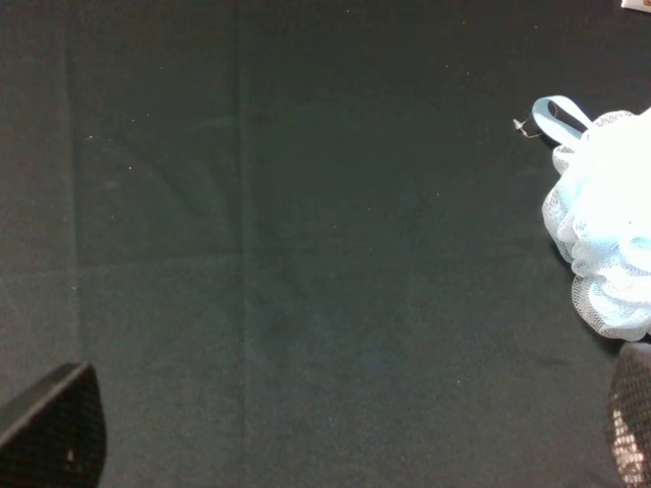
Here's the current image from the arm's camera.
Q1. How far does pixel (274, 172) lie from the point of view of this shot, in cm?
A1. Approx. 42.2 centimeters.

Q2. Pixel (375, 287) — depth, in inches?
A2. Approx. 15.0 inches.

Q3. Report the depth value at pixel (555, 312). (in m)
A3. Approx. 0.375 meters.

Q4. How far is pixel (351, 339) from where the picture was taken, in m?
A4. Approx. 0.363 meters.

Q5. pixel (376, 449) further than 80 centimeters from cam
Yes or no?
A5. No.

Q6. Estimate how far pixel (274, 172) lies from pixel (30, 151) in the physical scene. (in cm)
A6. Approx. 16.8 centimeters.

